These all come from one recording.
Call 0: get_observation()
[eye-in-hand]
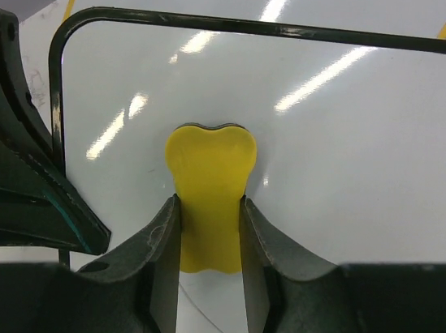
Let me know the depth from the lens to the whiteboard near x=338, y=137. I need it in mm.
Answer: roughly 154 millimetres
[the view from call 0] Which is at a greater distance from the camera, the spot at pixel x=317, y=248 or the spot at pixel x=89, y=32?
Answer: the spot at pixel x=317, y=248
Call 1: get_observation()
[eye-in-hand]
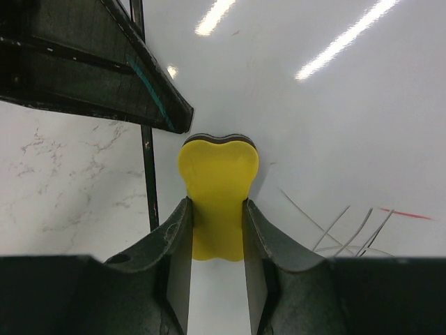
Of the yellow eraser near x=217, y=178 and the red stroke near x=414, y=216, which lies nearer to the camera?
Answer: the yellow eraser
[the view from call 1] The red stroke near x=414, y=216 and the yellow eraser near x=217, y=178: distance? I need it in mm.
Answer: roughly 119 millimetres
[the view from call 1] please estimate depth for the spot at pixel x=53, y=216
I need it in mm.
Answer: roughly 265 millimetres
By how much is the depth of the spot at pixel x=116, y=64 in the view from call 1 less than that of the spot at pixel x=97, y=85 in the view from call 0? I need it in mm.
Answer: 21 millimetres
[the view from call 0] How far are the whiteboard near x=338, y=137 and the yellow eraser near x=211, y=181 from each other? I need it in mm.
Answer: roughly 66 millimetres
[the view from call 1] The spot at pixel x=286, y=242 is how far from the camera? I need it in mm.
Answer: roughly 88 millimetres
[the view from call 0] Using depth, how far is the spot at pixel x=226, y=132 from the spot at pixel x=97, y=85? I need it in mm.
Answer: roughly 64 millimetres
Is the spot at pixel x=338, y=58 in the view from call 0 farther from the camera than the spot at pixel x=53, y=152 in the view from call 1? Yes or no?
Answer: no
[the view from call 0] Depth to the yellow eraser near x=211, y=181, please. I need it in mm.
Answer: roughly 137 millimetres
